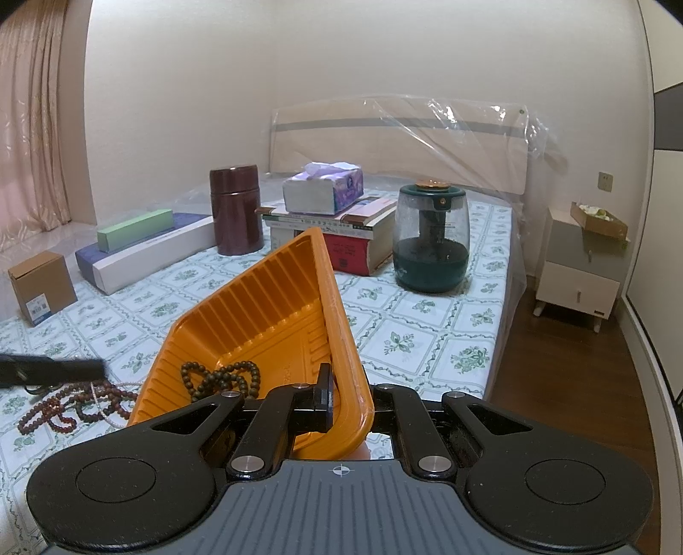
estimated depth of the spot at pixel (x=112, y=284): 50.1 centimetres.
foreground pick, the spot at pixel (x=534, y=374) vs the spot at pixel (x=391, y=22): The spot at pixel (x=534, y=374).
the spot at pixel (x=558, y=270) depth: 115.2 centimetres.
